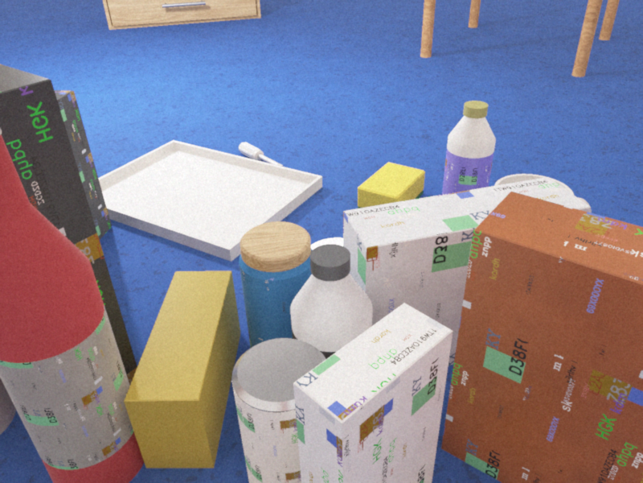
[request] camera to the spot at pixel <184, 423> distance pls
(Unit: cm)
[reply] Around 41.4 cm.
[request] The sponge seen at <391, 186> closer than 200 cm to the lens?
[reply] Yes.
[request] For this image, determine the depth of the screwdriver seen at <255, 154>. (Unit: cm)
[reply] Around 92.0 cm.
[request] Tell me: the tray seen at <203, 196> or the block seen at <186, 372>, which is nearer the camera?
[reply] The block.
[request] Is the spot at pixel <362, 211> nearer the camera than the spot at pixel <620, 352>, or is it the reverse?
[reply] The spot at pixel <620, 352>.
